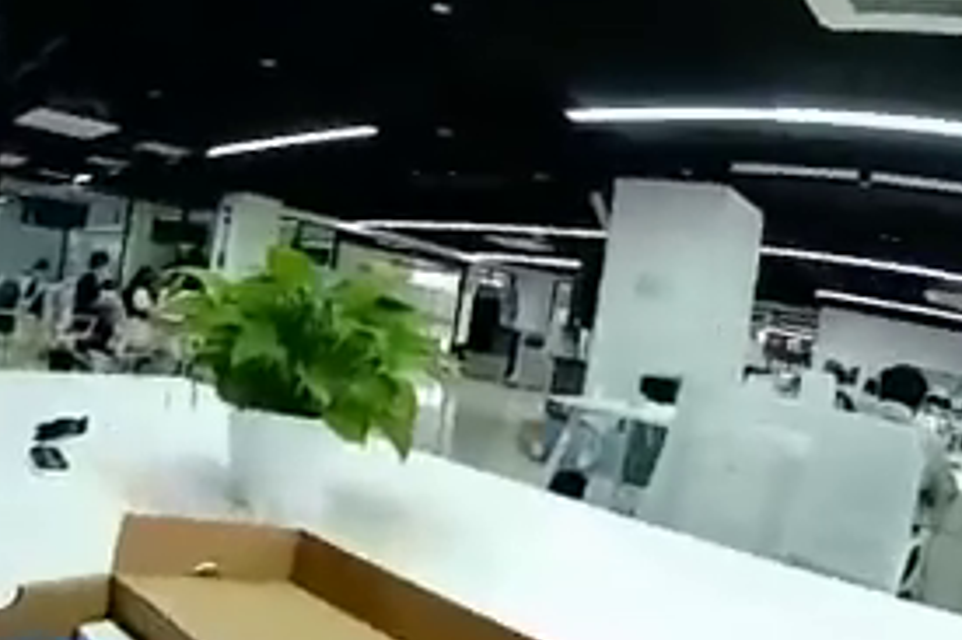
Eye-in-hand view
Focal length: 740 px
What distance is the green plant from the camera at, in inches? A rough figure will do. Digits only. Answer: 35
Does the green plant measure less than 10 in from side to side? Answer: Yes
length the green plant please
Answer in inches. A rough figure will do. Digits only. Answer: 14
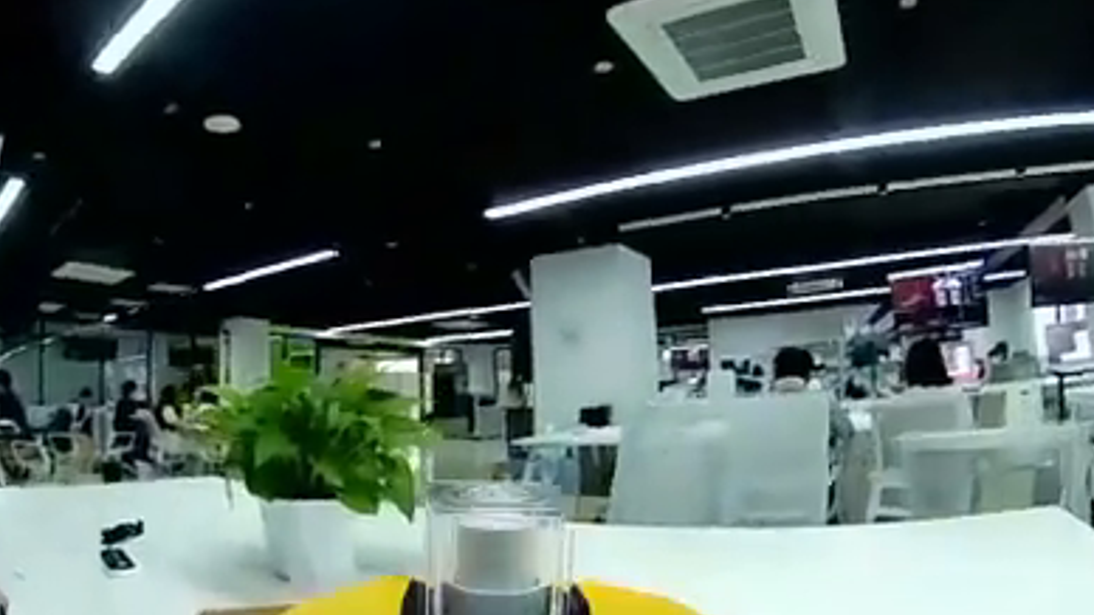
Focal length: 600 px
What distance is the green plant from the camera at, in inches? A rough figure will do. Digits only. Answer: 32
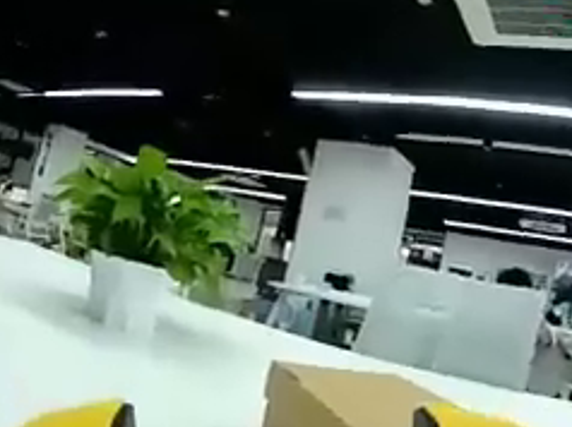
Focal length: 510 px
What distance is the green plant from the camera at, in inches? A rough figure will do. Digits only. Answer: 34
